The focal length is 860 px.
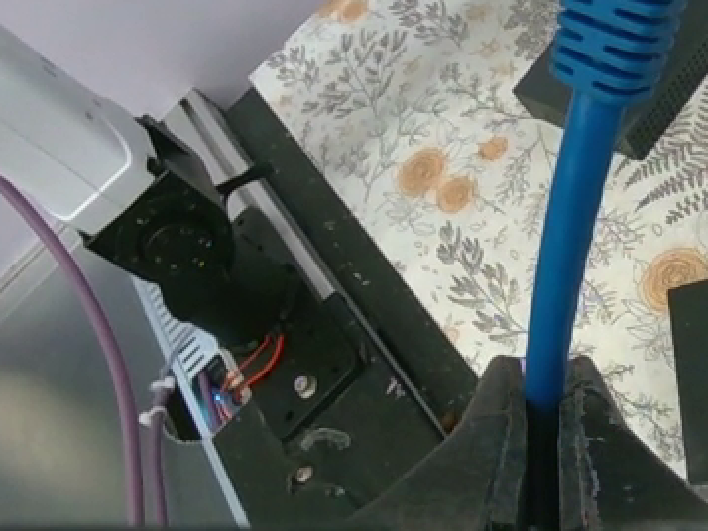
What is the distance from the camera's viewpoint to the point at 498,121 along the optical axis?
565mm

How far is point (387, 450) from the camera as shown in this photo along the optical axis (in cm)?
48.9

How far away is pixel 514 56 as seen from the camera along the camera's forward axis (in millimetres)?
587

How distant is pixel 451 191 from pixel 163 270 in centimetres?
18.0

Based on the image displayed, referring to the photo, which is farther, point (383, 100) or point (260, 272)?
point (383, 100)

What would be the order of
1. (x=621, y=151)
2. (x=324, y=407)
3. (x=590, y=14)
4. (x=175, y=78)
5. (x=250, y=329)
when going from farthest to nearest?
(x=175, y=78)
(x=250, y=329)
(x=324, y=407)
(x=621, y=151)
(x=590, y=14)

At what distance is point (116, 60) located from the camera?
2.608 feet

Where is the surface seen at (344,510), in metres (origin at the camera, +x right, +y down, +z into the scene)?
(-0.004, 0.135, 0.485)

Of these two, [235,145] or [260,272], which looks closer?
[260,272]

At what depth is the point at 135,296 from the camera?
0.721 m

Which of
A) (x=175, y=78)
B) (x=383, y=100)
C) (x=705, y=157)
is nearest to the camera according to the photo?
(x=705, y=157)

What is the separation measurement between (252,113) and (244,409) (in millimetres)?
306

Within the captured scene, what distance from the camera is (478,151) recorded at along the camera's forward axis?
563mm

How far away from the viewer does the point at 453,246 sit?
53.6 centimetres

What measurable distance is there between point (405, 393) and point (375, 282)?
0.313 ft

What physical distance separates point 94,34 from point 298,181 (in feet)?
0.748

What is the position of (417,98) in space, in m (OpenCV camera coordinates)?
(0.048, -0.122, 0.631)

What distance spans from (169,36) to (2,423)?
347 mm

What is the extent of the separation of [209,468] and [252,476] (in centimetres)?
4.3

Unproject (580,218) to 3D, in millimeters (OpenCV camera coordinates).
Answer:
(27, -6, 99)

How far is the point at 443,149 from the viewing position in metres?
0.585

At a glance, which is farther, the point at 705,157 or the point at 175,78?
the point at 175,78

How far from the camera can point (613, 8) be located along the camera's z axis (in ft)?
0.278
